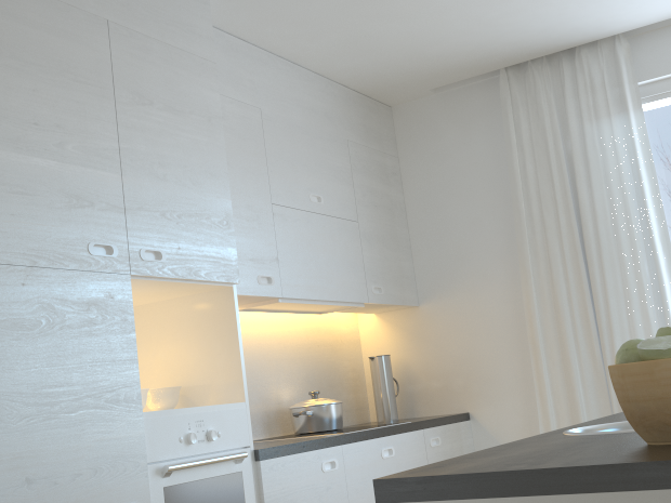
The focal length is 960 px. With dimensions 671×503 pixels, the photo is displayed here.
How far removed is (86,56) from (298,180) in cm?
159

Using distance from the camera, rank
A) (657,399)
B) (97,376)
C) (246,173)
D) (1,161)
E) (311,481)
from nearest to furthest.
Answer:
(657,399)
(1,161)
(97,376)
(311,481)
(246,173)

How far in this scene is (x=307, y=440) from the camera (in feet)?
12.1

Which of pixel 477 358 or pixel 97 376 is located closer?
pixel 97 376

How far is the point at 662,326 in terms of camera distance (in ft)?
15.3

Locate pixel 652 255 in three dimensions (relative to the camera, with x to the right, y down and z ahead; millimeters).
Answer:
(1514, 21, 4700)

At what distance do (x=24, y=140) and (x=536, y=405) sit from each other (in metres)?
3.18

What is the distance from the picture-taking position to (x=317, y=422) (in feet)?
14.7

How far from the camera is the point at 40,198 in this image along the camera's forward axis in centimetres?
269

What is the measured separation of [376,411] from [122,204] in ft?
8.39

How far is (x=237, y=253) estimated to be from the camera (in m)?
3.87

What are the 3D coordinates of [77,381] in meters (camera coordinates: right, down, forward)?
(-0.74, 0.37, 2.69)

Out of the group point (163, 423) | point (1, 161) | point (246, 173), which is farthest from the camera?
point (246, 173)

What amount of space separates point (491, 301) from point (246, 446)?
2131 mm

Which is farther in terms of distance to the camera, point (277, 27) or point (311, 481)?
point (277, 27)

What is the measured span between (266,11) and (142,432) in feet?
6.23

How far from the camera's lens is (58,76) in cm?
285

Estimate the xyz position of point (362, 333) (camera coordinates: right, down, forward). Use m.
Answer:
(0.15, 0.47, 5.49)

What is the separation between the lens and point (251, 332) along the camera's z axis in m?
4.55

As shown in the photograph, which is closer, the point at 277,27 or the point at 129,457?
the point at 129,457

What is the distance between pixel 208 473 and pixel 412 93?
2817mm

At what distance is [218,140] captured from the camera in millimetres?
3541

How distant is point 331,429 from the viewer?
4505 mm
